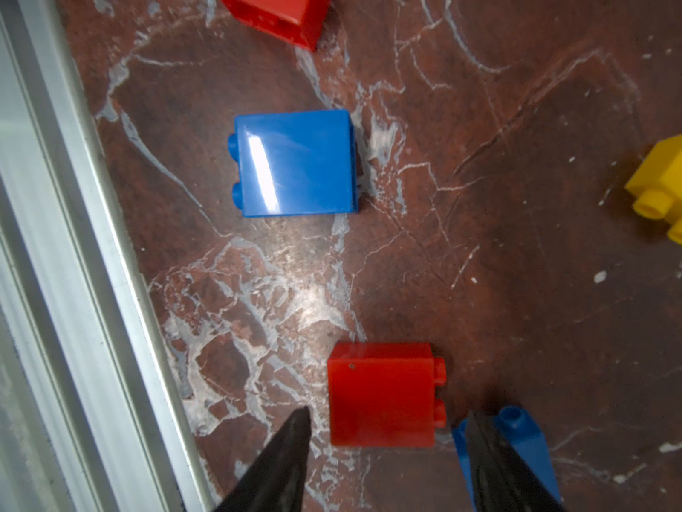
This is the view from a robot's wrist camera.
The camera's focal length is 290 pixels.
### Suppose the aluminium rail at pixel (65, 248) leans over sideways onto the red brick at pixel (384, 389). Which side of the aluminium rail at pixel (65, 248) should be propped, left or right, camera's view?
Right

### Which word wrongly describes where the aluminium rail at pixel (65, 248) is relative to the blue brick at pixel (524, 436), left or right?
Right

### Would pulling the red brick at pixel (384, 389) toward the blue brick at pixel (524, 436) mean dragging it to the left in the image?
No

### If the photo were a map with north at the top, would the aluminium rail at pixel (65, 248) be north of the red brick at pixel (384, 389)?
Yes

